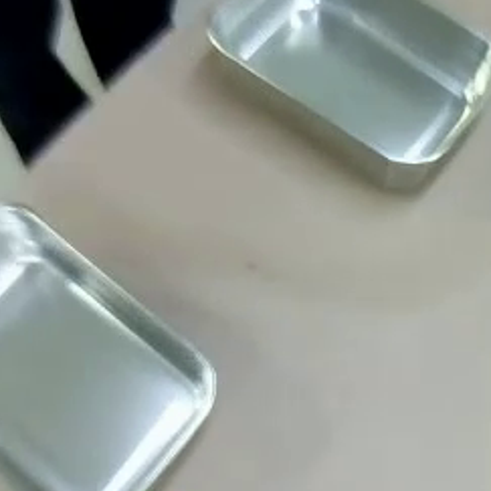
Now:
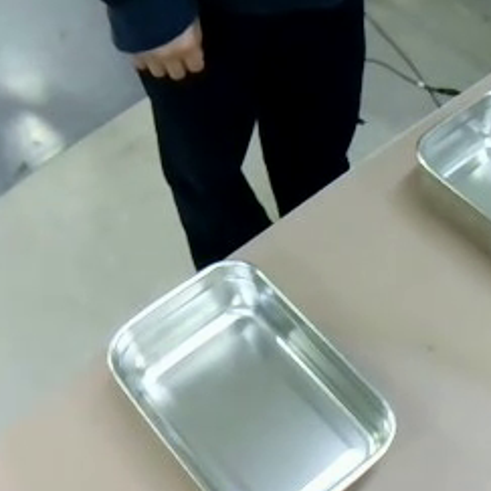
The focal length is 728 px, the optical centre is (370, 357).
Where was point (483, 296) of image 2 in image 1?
[308, 191]
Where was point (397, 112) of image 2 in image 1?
out of view
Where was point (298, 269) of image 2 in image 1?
[89, 194]
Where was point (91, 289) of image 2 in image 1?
out of view
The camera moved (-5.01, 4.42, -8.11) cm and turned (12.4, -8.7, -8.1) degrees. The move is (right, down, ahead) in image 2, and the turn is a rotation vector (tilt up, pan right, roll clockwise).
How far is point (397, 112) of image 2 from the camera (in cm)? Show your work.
Match in image 1: out of view, so can't triangulate
Estimated depth ≈ 184.8 cm
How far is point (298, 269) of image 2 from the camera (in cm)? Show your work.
Match in image 1: (89, 194)
Lens distortion: too large to triangulate
Estimated depth ≈ 59.0 cm
